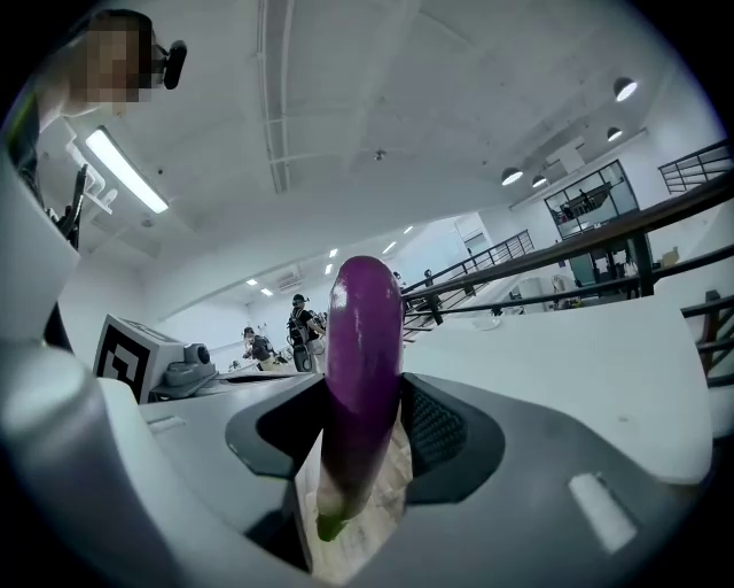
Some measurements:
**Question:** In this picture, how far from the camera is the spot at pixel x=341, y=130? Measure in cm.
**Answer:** 188.3 centimetres.

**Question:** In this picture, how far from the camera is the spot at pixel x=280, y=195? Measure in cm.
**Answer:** 245.2 centimetres.

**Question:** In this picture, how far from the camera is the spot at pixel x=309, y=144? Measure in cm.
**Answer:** 191.8 centimetres.

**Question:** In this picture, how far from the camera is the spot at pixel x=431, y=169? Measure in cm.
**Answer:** 330.6 centimetres.

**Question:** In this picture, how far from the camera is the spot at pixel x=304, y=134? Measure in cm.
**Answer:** 174.9 centimetres.

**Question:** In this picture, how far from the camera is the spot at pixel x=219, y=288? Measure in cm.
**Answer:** 210.3 centimetres.

